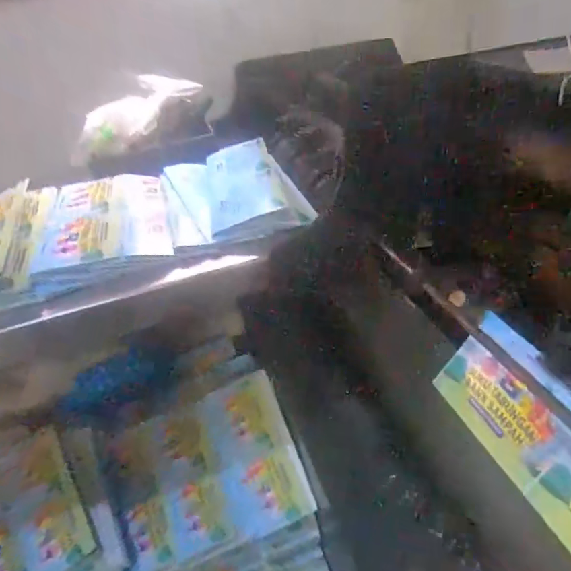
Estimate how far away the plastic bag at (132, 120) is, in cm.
91.3
